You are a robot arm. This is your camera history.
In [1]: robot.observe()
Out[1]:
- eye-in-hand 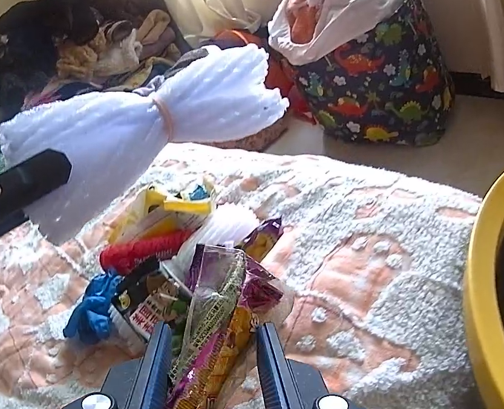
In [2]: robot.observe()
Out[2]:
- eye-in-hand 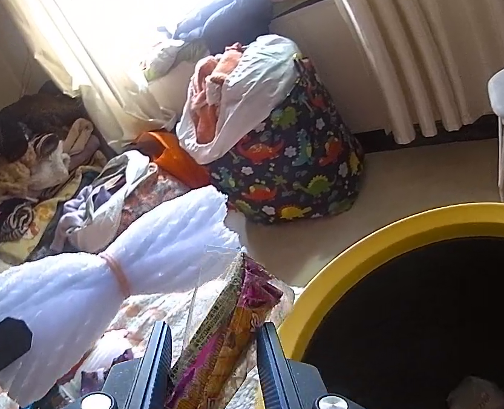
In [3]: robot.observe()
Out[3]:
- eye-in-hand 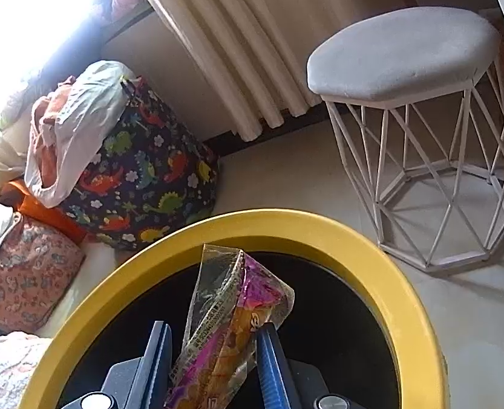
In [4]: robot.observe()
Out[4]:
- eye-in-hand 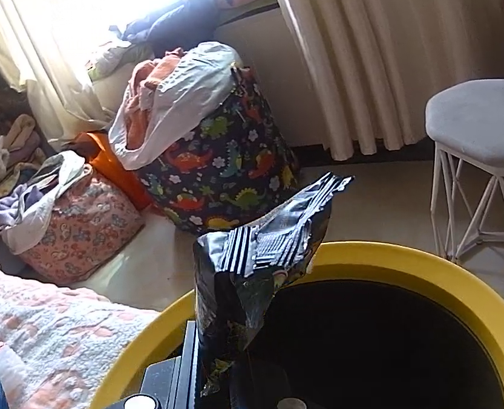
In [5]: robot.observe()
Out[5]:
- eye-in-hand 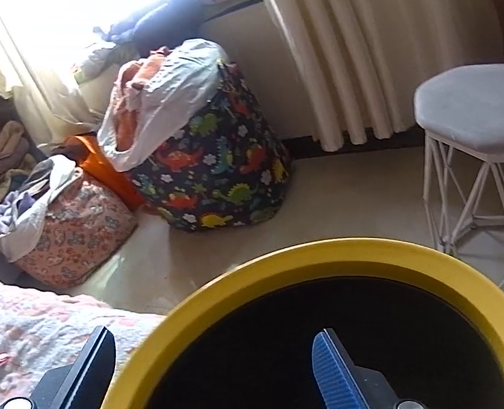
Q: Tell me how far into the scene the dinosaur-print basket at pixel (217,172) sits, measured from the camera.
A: Roughly 43.7 inches.
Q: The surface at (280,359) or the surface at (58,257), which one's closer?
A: The surface at (280,359).
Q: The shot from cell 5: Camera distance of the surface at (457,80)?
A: Roughly 23.6 inches.
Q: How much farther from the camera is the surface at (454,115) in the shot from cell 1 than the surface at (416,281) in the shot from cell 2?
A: 33.6 inches.
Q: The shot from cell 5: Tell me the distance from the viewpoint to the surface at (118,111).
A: Roughly 43.3 inches.
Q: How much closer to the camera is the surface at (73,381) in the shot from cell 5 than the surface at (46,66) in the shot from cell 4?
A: 53.1 inches.
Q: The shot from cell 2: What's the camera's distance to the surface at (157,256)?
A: Roughly 7.0 inches.
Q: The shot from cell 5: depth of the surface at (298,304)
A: Roughly 10.7 inches.
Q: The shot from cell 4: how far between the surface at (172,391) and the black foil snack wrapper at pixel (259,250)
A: Roughly 1.6 inches.
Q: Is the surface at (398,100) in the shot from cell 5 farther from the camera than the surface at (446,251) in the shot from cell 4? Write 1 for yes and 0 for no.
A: 1
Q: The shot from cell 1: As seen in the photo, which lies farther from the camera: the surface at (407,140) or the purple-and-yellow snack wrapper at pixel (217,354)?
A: The surface at (407,140).
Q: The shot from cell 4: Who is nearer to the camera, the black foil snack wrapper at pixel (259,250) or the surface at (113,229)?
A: The black foil snack wrapper at pixel (259,250).
